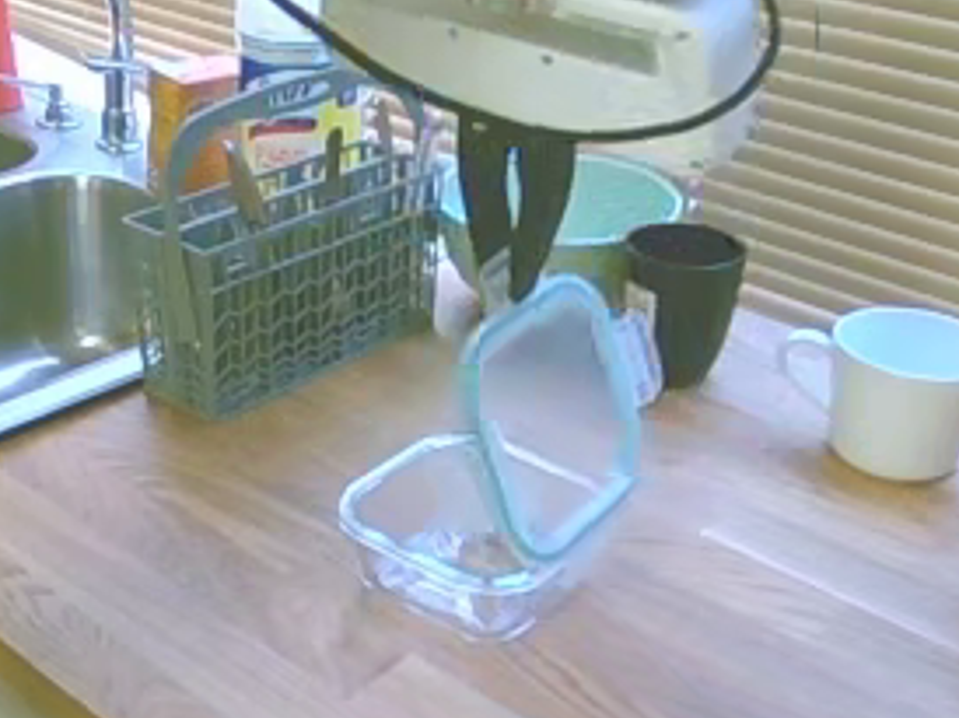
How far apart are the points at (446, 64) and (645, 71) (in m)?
0.096
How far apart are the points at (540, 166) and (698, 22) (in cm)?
11.4
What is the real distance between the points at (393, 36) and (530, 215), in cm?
9.9
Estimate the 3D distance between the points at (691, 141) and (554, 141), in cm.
7.0
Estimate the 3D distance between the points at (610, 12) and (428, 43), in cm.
9.3
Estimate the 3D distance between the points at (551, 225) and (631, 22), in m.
0.122
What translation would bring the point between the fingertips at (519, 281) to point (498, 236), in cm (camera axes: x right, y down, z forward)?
-1.2, -1.9, -2.4
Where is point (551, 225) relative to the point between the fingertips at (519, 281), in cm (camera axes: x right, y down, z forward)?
1.1, -2.3, -3.1
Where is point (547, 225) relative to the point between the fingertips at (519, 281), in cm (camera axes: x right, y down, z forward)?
0.9, -2.2, -3.5
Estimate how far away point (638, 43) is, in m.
0.527
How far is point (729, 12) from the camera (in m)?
0.504
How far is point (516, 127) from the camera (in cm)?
59.2
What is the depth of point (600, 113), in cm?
55.2
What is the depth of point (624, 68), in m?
0.534
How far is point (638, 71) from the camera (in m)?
0.531
